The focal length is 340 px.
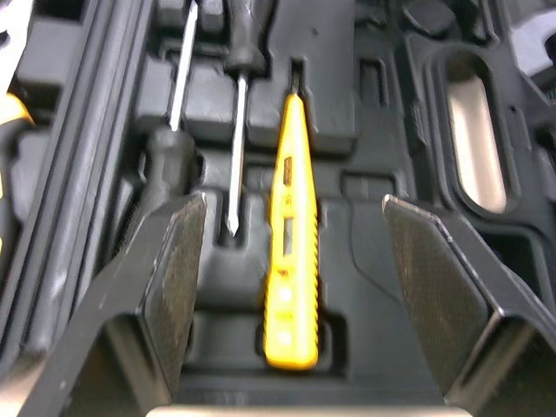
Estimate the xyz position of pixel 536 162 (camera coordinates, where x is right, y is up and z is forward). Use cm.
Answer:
(12.1, 2.1, 15.6)

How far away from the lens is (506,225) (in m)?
0.147

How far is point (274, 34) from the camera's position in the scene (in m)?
0.167

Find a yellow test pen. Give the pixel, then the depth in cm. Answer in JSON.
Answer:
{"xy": [289, 261], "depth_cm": 12.8}

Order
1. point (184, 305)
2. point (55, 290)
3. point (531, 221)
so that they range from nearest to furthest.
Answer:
point (184, 305), point (55, 290), point (531, 221)

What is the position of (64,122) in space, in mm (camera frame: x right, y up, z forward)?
(-79, 31, 124)

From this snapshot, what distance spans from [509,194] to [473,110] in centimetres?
5.1

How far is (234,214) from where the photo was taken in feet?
0.439

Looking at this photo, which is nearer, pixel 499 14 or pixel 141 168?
pixel 141 168

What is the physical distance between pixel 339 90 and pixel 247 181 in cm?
6.3

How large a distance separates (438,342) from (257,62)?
134 mm

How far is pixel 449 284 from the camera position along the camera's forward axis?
67 millimetres

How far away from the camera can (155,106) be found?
0.140 meters

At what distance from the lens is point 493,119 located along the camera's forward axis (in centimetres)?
17.3

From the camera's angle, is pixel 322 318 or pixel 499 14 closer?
pixel 322 318

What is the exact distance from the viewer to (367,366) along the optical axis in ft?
0.390

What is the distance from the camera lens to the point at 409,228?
8.3 cm

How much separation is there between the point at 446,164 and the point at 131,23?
0.157 metres
